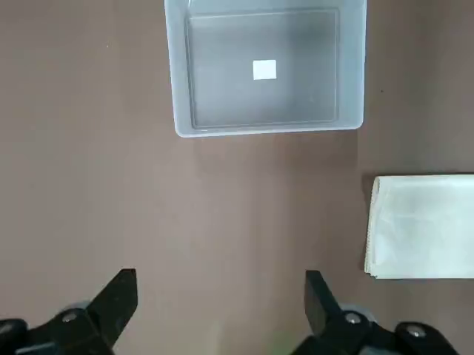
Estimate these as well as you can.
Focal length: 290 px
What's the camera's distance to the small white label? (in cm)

56.9 cm.

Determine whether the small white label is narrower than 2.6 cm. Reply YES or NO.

NO.

